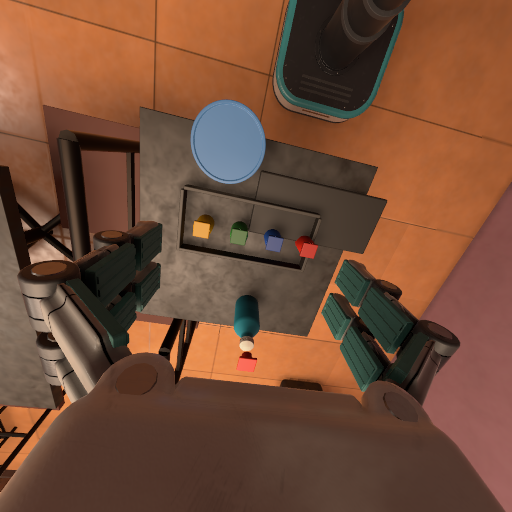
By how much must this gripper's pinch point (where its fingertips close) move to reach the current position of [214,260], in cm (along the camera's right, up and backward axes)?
(-10.2, 0.0, -39.4)

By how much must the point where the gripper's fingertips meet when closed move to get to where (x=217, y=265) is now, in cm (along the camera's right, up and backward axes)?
(-9.5, -1.3, -40.1)

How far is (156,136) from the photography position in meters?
0.425

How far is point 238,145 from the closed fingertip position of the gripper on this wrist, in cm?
31.9

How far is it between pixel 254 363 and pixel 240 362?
0.028 m

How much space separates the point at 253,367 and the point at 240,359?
0.113 ft

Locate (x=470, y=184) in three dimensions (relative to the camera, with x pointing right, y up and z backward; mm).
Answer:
(1335, 445, -1329)

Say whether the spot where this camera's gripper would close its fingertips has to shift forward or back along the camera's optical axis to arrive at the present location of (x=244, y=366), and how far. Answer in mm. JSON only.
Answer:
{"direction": "forward", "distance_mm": 274}

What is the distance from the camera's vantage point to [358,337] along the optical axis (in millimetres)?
119

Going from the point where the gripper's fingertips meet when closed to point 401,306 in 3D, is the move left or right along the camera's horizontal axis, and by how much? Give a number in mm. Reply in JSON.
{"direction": "right", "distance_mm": 73}

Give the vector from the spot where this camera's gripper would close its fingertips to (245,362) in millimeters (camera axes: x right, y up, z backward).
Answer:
(-17, -197, -270)

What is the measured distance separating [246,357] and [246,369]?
3.0cm

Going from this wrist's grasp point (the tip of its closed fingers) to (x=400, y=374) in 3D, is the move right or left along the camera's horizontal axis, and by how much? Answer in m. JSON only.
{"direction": "right", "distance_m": 0.048}

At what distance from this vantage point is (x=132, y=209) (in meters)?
0.584

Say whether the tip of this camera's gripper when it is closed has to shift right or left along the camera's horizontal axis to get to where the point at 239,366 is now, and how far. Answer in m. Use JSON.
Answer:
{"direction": "left", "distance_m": 0.029}

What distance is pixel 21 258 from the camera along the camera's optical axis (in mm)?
651

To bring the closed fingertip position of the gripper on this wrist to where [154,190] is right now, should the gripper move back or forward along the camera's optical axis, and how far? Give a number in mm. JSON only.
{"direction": "forward", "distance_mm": 319}

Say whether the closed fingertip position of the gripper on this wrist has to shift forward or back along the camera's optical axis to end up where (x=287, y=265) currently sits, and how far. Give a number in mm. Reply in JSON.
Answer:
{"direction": "forward", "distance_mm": 386}

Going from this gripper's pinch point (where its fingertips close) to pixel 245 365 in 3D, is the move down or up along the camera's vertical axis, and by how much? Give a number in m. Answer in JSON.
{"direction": "down", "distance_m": 0.205}

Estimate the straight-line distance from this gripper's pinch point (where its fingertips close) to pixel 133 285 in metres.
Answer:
0.071
